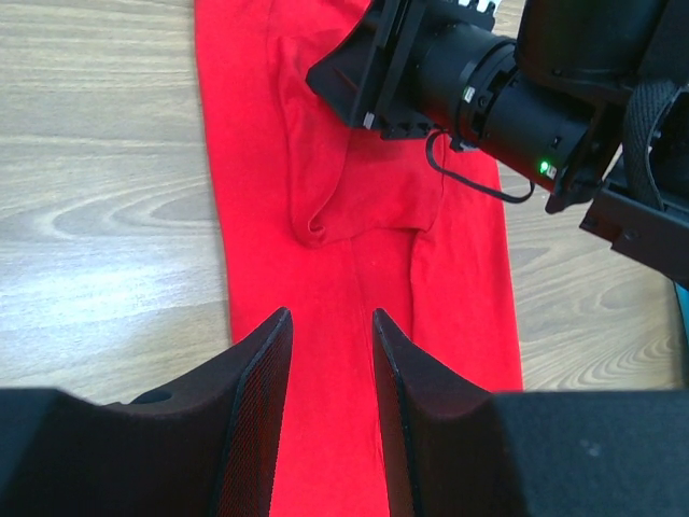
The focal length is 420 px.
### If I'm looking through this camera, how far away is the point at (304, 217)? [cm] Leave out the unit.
31.7

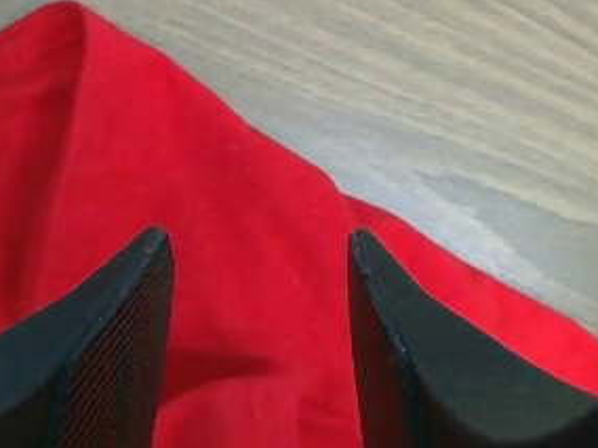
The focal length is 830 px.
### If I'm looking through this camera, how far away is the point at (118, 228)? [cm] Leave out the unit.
26.3

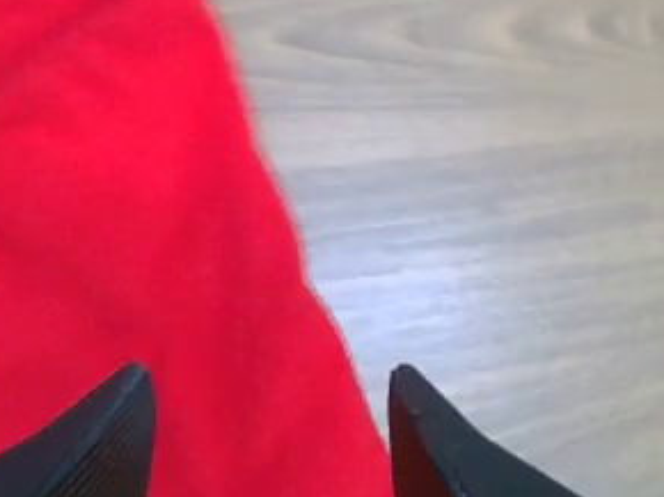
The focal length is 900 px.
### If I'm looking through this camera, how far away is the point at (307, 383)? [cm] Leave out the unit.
29.1

